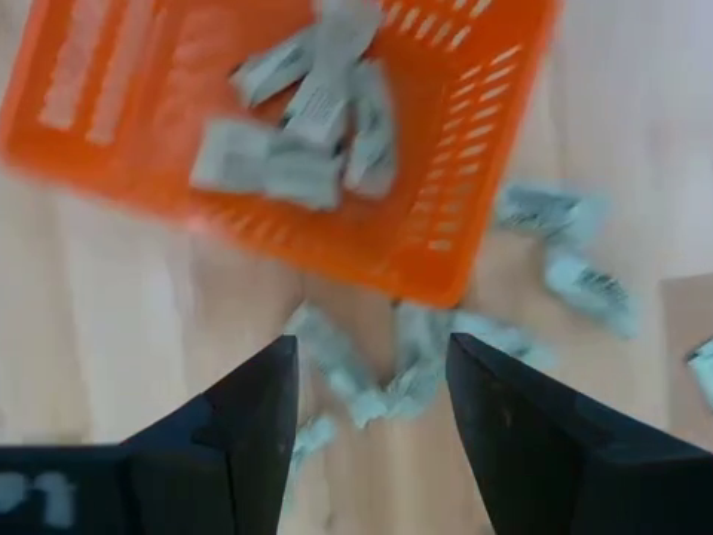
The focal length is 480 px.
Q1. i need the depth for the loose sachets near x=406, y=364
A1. ~20.9 centimetres

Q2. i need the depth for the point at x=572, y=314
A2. ~22.4 centimetres

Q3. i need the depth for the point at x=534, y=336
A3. ~22.2 centimetres

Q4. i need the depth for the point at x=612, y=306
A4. ~21.3 centimetres

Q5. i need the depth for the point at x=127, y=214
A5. ~19.9 centimetres

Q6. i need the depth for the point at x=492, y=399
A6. ~8.4 centimetres

